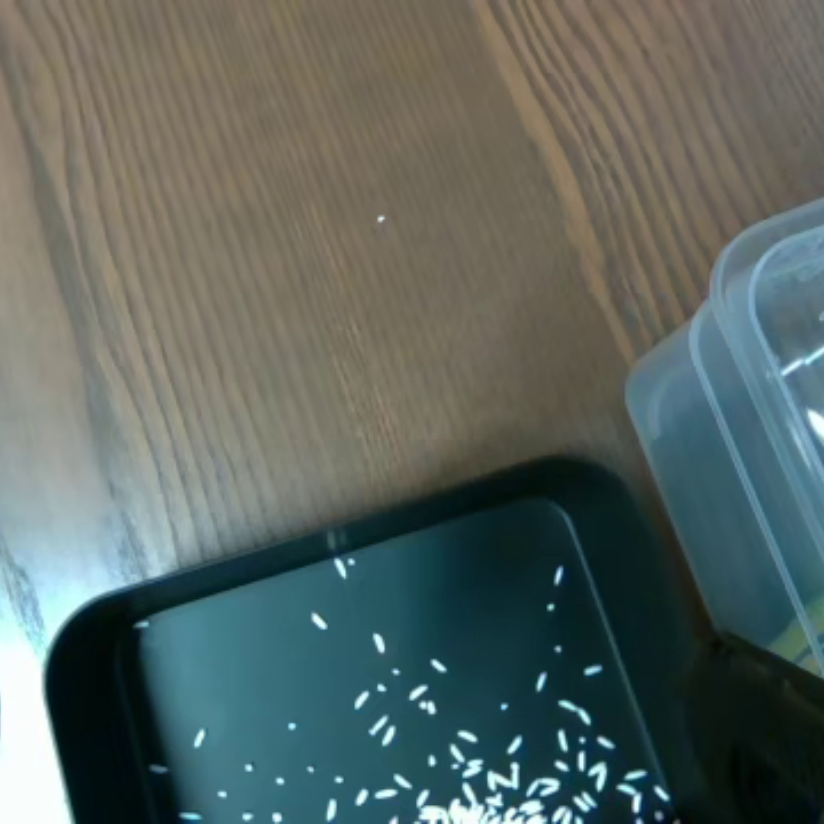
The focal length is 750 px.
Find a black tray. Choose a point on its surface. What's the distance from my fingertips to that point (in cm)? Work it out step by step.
Where the fingertips would meet: at (325, 677), depth: about 9.5 cm
Black tray: at (197, 653), depth: about 25.7 cm
Ahead = object depth - fingertip depth = 25.7 - 9.5 = 16.2 cm
Right of the fingertips: about -4.6 cm
Down from the fingertips: about 4.9 cm
Total distance = sqrt(ahead^2 + right^2 + down^2) = sqrt(16.2^2 + (-4.6)^2 + 4.9^2) = 17.5 cm
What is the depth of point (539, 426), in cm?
27.3
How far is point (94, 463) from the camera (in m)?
0.271
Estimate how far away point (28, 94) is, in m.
0.299
